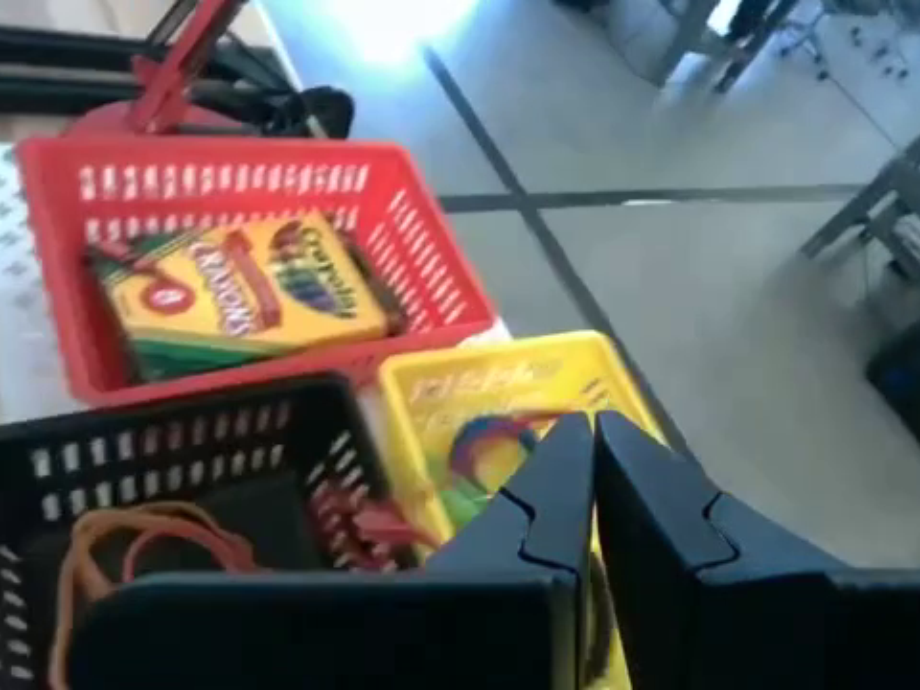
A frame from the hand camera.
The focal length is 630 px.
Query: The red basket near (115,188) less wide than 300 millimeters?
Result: Yep.
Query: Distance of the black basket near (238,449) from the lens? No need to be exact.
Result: About 222 millimeters.
